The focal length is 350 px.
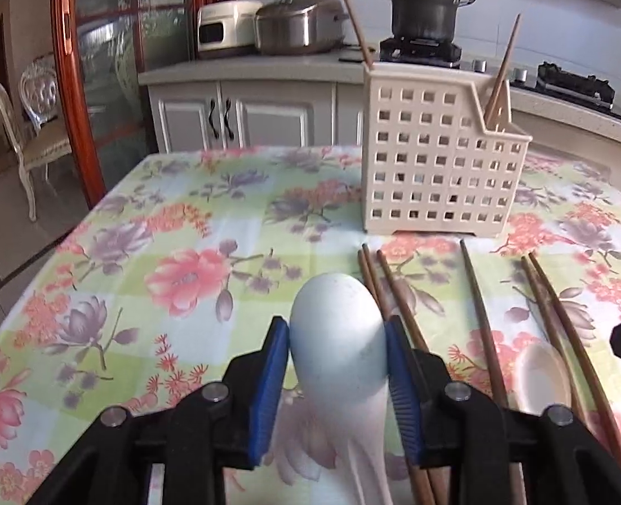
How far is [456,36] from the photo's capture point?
3.270 feet

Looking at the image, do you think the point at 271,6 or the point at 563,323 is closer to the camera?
the point at 563,323

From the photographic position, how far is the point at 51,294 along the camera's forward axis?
0.263m

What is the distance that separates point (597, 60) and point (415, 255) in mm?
1217

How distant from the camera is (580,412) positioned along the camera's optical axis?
0.502 ft

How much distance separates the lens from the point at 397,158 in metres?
0.277

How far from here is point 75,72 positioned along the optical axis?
34.88 inches

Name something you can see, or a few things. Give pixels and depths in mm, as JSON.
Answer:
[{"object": "white spoon", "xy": [338, 332], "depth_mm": 111}, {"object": "basket", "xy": [437, 151], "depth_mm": 264}]

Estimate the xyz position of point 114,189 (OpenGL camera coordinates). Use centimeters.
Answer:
(-28.1, 8.6, -43.5)

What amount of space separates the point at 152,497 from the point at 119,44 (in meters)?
1.490

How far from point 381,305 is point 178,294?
157mm

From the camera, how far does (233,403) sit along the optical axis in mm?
79

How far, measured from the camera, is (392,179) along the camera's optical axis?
284 mm

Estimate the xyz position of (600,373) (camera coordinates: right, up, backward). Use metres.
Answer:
(0.206, -0.090, -0.173)

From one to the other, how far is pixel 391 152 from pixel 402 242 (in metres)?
0.085

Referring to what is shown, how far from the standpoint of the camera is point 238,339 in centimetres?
22.8

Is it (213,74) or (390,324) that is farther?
(213,74)

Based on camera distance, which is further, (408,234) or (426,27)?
(426,27)
